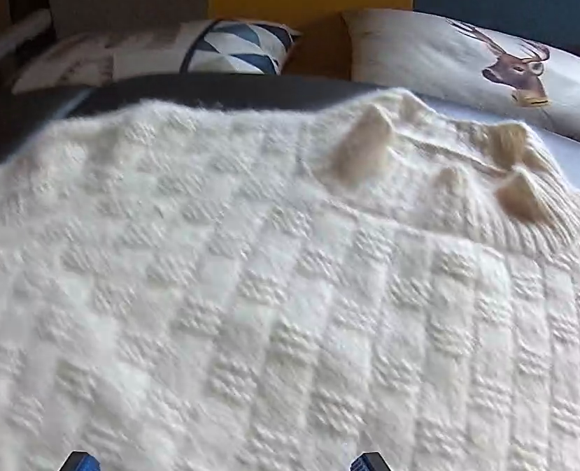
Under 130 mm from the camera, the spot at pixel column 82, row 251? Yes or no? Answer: No.
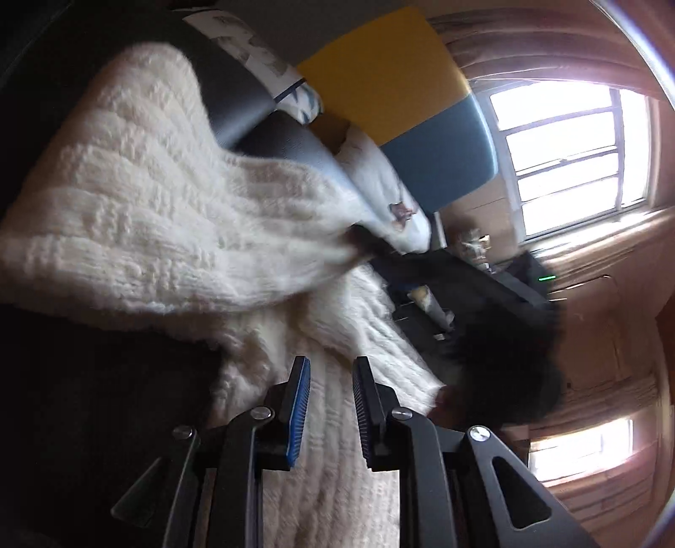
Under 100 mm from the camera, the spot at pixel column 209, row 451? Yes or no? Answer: Yes.
